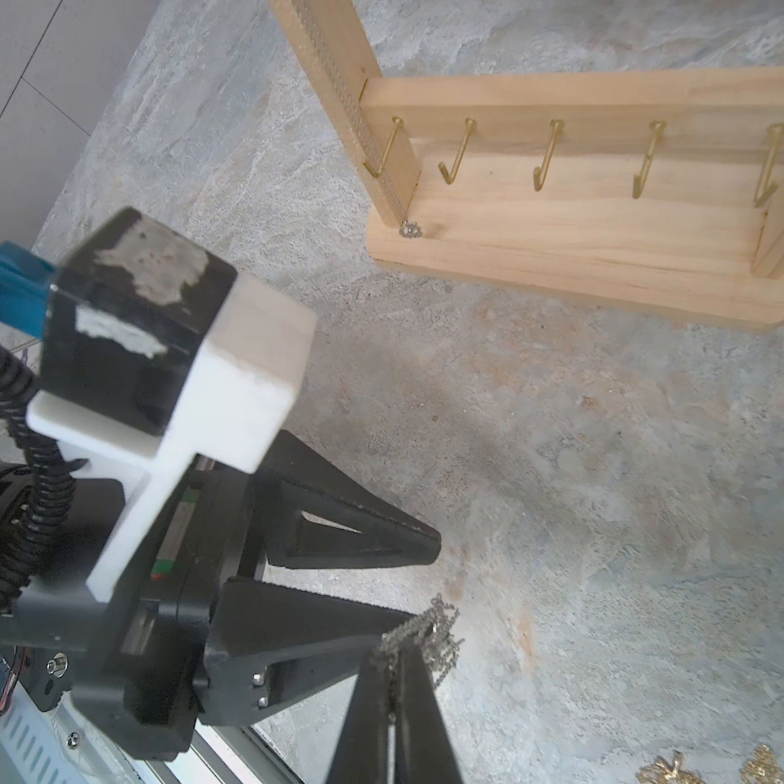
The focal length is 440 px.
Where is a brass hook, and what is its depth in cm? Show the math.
Location: (558, 123)
Edge pixels: (534, 189), (558, 120)
Apparent size = sqrt((558 - 534)^2 + (189 - 120)^2) = 73 px
Physical size ≈ 3.4 cm
Depth = focal length * physical size / apparent size = 440 * 3.4 / 73 = 20.5 cm
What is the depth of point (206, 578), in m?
0.136
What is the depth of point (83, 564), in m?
0.142
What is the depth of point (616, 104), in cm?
17.9
